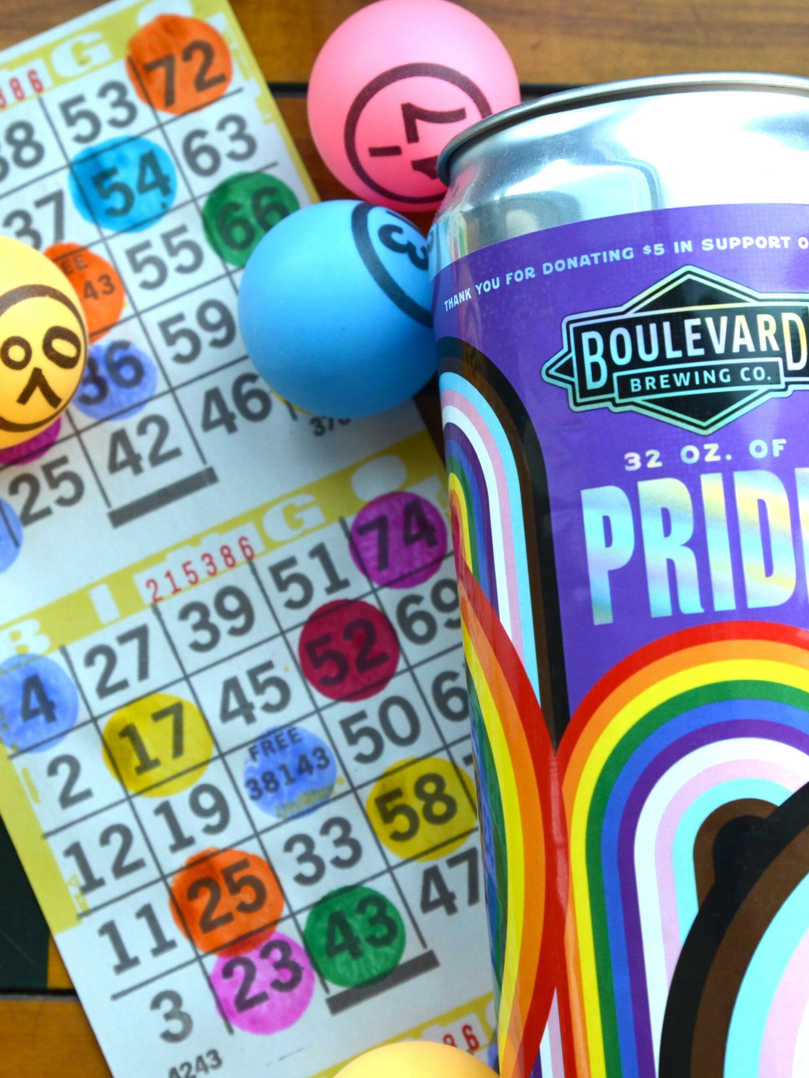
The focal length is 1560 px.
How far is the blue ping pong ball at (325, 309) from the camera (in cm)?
26.2
